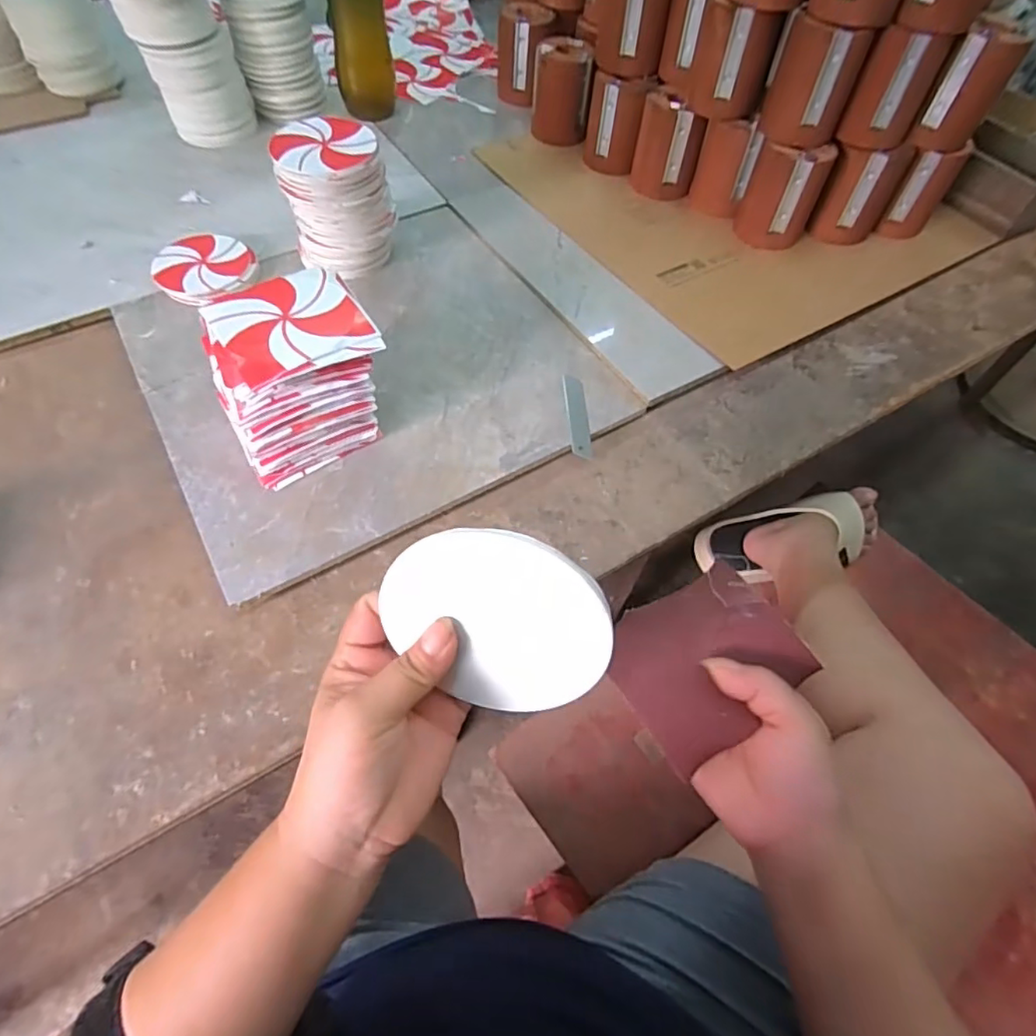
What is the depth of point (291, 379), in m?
0.438
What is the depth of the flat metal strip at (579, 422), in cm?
55.6
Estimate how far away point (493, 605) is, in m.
0.246
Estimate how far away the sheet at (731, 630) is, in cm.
31.7
